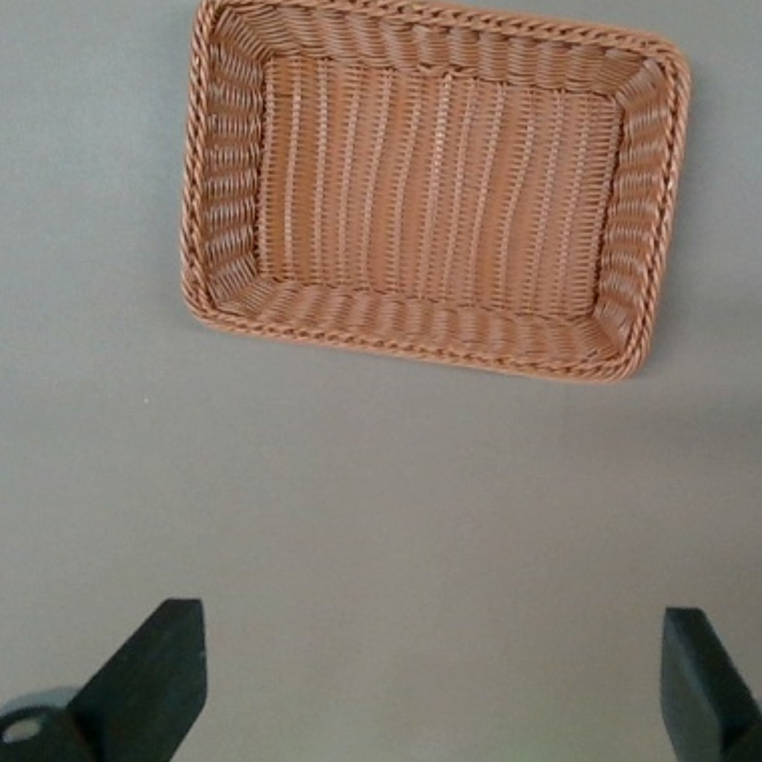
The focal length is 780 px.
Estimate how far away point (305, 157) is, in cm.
60.0
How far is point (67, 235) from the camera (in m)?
0.624
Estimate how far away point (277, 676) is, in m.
0.695
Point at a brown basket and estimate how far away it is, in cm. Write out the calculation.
Position in the image: (430, 181)
Edge pixels: (187, 147), (670, 215)
Size in the image = √((670 − 187)² + (215 − 147)²) = 488 px
True size ≈ 34.3 cm
Depth = focal length × true size / size in the image = 780 × 34.3 / 488 = 54.8 cm
